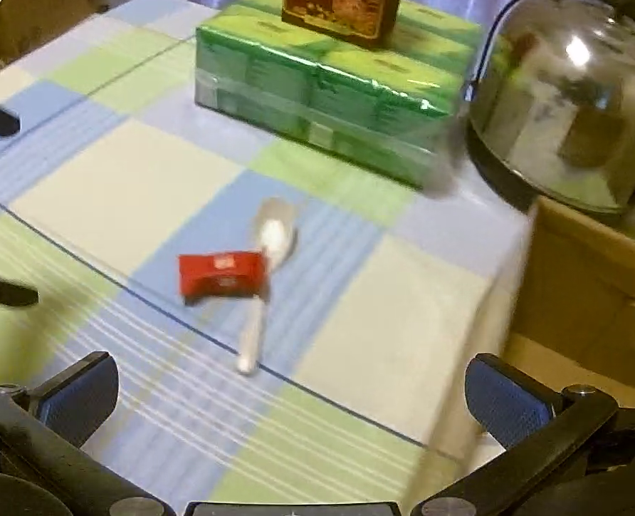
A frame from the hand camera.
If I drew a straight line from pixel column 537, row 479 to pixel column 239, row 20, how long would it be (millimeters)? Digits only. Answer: 525
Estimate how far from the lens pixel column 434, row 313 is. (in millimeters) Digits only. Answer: 419
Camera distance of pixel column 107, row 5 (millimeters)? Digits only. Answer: 1410
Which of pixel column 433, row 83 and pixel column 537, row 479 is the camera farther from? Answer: pixel column 433, row 83
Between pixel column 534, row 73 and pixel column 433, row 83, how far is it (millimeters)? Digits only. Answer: 102
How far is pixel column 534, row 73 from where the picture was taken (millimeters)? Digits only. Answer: 464
